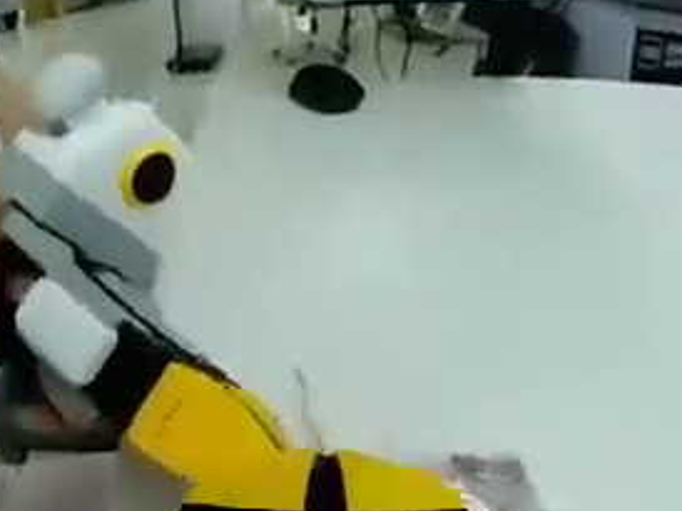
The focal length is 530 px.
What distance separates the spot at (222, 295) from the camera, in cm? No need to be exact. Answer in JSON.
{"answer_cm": 30}
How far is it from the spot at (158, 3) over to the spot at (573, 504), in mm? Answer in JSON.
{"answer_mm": 4021}
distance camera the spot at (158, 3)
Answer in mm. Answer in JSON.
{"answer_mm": 3405}
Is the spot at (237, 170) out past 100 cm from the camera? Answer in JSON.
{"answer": false}
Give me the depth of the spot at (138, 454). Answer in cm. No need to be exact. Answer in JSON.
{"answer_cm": 21}
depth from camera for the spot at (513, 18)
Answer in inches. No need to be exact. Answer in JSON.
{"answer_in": 89}
